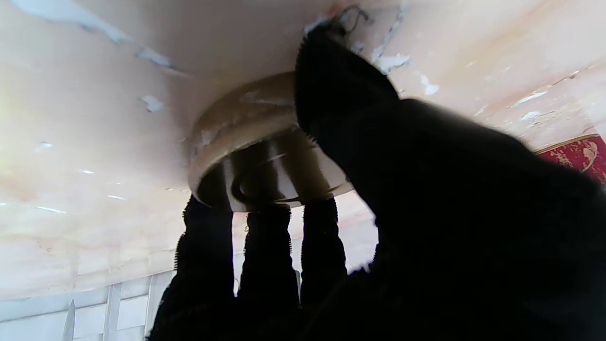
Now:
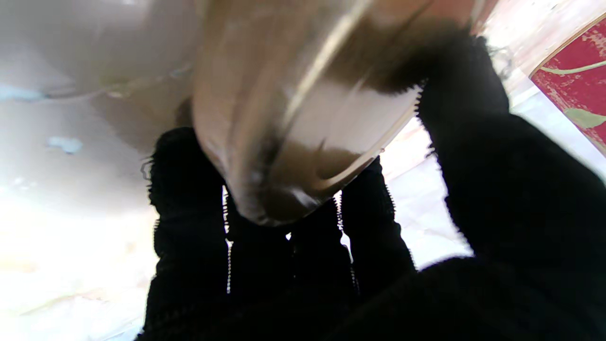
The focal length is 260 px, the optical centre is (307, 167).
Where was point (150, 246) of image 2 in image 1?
[138, 214]
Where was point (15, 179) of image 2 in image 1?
[94, 117]
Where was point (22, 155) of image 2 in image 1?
[115, 100]
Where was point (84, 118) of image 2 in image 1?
[179, 90]
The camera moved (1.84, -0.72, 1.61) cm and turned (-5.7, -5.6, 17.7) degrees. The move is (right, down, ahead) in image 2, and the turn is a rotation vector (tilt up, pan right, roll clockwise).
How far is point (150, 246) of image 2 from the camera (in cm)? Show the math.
In image 1: (138, 214)
Lens distortion: small
Without the rotation = (138, 214) rotated by (5.7, 5.6, -17.7) degrees = (191, 228)
Disparity in x = 191 - 150 = 41 px
Pixels from centre = 191 - 307 = -116 px
Depth = (focal length * move right - pixels from centre * move ahead) / disparity = (260 * 1.84 - (-116) * 1.61) / 41 = (478.4 - (-186.76)) / 41 = 665.16 / 41 = 16.2 cm
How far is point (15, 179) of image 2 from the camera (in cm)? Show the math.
In image 1: (94, 117)
Lens distortion: too large to triangulate
Estimated depth ≈ 7.0 cm
